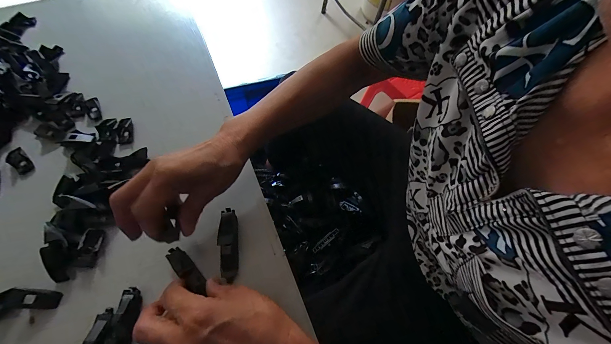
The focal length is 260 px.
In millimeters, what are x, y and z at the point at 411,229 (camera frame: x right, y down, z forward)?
(166, 90, 406)

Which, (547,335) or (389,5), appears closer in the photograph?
(547,335)

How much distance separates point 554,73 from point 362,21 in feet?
4.577

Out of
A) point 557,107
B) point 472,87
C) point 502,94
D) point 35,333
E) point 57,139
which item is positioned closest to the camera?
point 557,107

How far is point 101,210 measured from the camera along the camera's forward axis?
31.3 centimetres

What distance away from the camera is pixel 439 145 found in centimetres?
26.5

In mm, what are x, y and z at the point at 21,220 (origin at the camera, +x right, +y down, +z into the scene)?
(-348, 60, 317)

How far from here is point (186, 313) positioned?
207mm

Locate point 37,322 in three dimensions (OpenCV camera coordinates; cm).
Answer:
(-27.8, 15.7, 26.8)

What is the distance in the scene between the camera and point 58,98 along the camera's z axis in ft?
1.239

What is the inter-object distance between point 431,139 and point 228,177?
222 mm

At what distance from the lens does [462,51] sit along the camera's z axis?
0.735 ft

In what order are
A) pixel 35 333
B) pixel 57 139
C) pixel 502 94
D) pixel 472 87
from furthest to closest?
pixel 57 139 > pixel 35 333 > pixel 472 87 > pixel 502 94

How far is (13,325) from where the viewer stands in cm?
26.7

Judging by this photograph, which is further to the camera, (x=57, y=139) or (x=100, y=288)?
(x=57, y=139)

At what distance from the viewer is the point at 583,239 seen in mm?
145

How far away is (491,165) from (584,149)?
0.057m

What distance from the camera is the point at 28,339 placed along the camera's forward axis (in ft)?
0.855

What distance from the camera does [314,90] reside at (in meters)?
0.322

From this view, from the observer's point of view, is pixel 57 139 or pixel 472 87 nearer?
pixel 472 87

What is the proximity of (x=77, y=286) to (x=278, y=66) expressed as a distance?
121.9 centimetres

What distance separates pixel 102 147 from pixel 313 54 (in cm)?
121.0

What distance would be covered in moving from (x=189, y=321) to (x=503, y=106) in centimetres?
29.0
